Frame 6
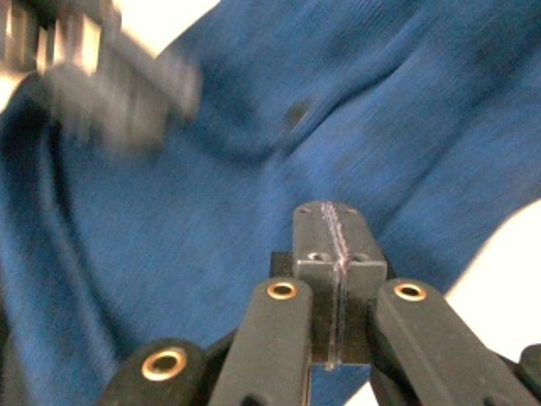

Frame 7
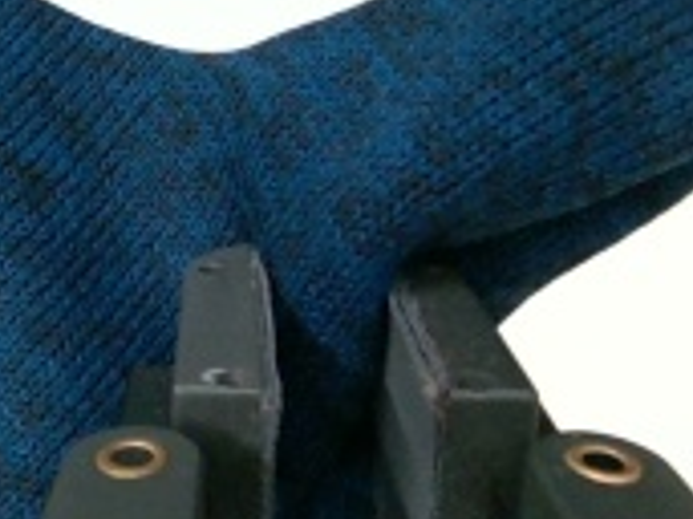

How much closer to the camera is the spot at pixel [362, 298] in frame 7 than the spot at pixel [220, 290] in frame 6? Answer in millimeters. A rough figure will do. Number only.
75
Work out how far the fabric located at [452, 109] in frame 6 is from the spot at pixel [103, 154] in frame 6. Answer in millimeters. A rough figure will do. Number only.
190
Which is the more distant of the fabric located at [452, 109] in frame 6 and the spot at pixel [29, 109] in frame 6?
spot at pixel [29, 109] in frame 6
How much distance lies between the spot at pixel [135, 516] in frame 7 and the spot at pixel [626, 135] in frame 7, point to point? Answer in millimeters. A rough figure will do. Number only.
58
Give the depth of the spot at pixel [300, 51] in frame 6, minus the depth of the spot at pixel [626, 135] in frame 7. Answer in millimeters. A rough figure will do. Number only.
111
